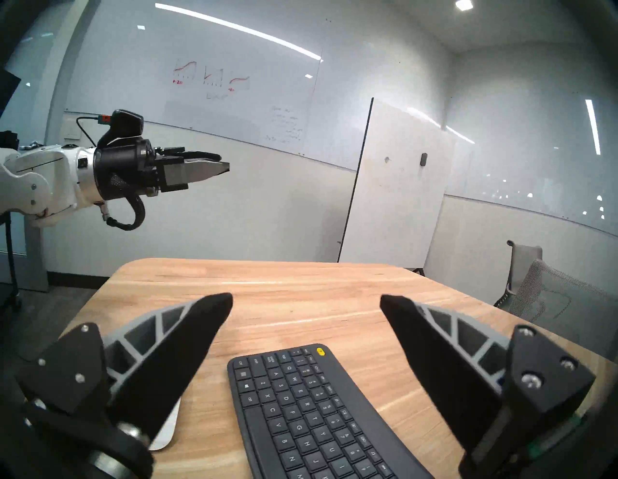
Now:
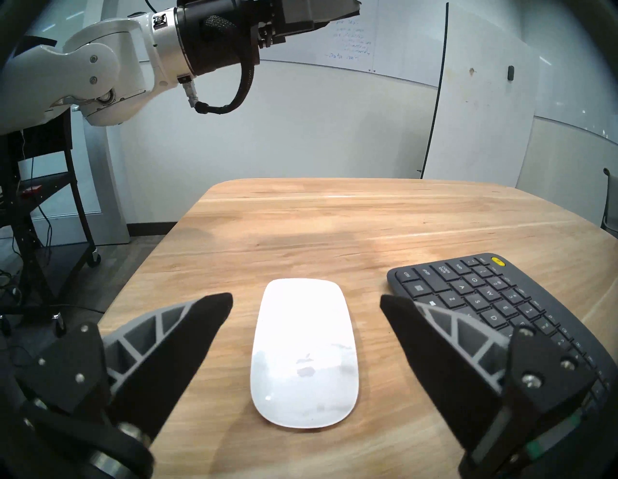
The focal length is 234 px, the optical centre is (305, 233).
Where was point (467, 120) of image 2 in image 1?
[380, 201]
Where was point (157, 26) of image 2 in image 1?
[80, 167]
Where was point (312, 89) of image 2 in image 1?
[247, 164]
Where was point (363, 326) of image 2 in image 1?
[197, 399]
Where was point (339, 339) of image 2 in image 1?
hidden
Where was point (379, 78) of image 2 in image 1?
[307, 162]
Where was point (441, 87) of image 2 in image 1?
[359, 173]
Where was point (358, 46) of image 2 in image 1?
[291, 132]
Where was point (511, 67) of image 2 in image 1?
[424, 154]
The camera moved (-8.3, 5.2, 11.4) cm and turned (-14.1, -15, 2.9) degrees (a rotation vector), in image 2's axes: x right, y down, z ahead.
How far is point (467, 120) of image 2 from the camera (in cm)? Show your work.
Match in image 1: (380, 201)
Lens distortion: too large to triangulate
Depth by eye ~ 163.6 cm
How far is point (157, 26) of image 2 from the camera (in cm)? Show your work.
Match in image 1: (80, 167)
Lens distortion: too large to triangulate
Depth by eye ~ 16.2 cm
